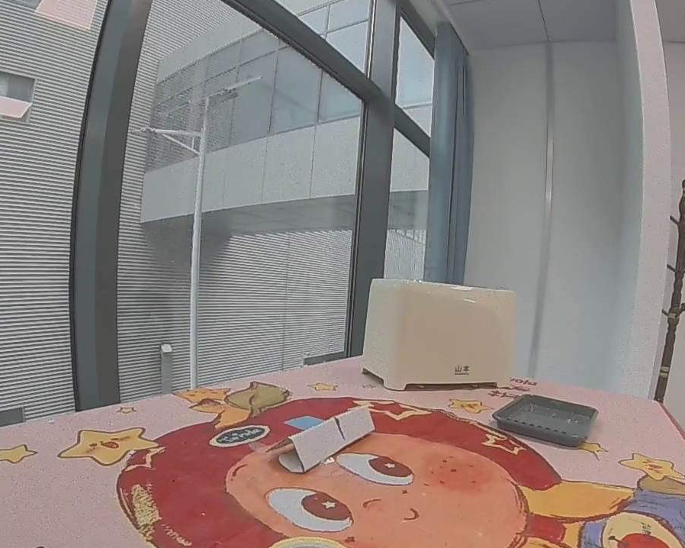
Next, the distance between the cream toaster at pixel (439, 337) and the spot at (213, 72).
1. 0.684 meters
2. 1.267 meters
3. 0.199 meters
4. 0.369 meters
2
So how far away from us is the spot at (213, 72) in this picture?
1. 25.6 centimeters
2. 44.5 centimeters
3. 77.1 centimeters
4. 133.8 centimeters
4
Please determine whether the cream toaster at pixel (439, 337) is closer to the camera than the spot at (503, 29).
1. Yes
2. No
1
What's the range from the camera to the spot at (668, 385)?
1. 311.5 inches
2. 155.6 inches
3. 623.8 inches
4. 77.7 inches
4
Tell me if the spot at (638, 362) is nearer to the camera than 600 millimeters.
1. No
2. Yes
1
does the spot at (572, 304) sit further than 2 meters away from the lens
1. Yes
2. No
1
